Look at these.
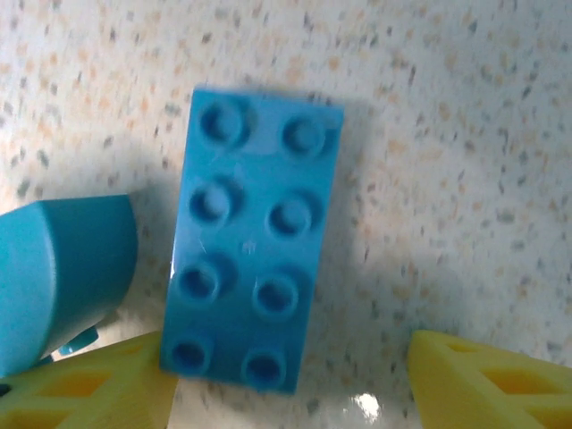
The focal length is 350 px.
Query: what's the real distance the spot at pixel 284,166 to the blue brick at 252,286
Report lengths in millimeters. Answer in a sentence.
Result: Taking depth into account, the spot at pixel 284,166 and the blue brick at 252,286 are 26 millimeters apart.
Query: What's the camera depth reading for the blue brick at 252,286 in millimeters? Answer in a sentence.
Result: The scene depth at the blue brick at 252,286 is 75 millimeters.
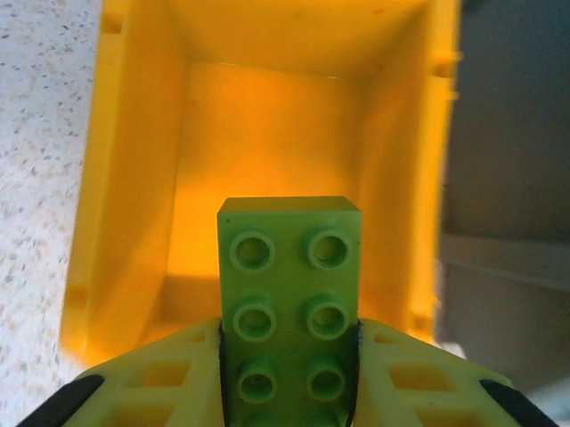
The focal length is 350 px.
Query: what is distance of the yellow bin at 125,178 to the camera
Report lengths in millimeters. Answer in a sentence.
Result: From the look of it, the yellow bin at 125,178 is 117 millimeters from the camera.
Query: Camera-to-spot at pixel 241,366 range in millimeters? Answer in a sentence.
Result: The distance from the camera to the spot at pixel 241,366 is 65 millimeters.
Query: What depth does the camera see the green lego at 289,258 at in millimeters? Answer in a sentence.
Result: The green lego at 289,258 appears at a camera distance of 75 millimeters.
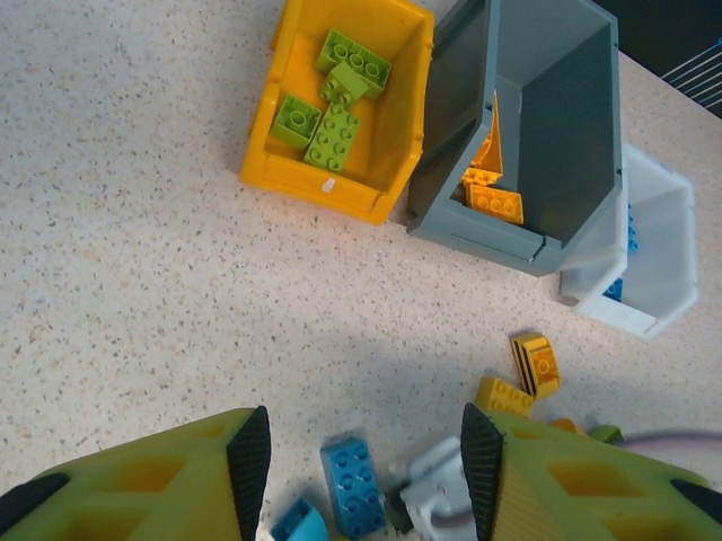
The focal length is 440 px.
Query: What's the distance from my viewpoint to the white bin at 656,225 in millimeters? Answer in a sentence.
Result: Looking through the camera, the white bin at 656,225 is about 502 millimeters away.
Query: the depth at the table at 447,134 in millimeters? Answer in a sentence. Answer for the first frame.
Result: The camera is separated from the table at 447,134 by 88 millimeters.
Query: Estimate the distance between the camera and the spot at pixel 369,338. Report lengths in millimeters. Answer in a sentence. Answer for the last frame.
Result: The depth of the spot at pixel 369,338 is 368 millimeters.
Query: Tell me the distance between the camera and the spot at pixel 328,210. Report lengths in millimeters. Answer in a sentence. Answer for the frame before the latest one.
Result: The scene depth at the spot at pixel 328,210 is 74 millimeters.
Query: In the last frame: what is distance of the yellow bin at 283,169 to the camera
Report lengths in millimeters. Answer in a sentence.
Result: The camera is separated from the yellow bin at 283,169 by 320 millimeters.
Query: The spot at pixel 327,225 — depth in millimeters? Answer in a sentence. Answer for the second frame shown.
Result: The spot at pixel 327,225 is at a depth of 73 millimeters.
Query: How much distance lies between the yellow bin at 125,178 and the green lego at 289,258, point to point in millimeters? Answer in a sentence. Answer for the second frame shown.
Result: The distance separating the yellow bin at 125,178 and the green lego at 289,258 is roughly 73 millimeters.
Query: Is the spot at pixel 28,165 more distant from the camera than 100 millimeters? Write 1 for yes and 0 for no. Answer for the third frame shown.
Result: 1
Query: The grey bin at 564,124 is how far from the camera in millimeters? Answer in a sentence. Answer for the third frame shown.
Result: The range from the camera to the grey bin at 564,124 is 436 millimeters.
